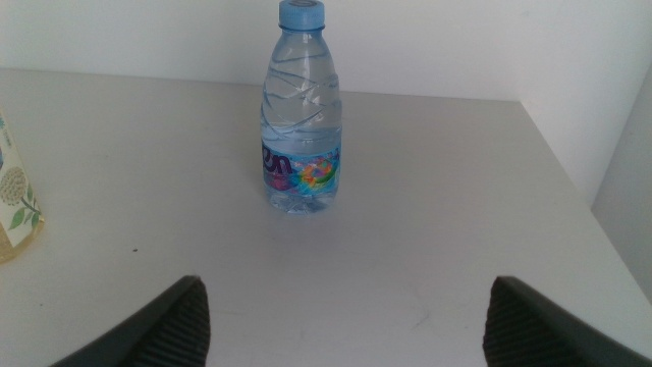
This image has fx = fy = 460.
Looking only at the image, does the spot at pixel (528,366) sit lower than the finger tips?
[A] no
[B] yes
B
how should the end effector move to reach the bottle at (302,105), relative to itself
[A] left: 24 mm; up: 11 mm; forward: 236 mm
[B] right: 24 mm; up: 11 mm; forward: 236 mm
A
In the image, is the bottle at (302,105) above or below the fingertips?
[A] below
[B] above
B
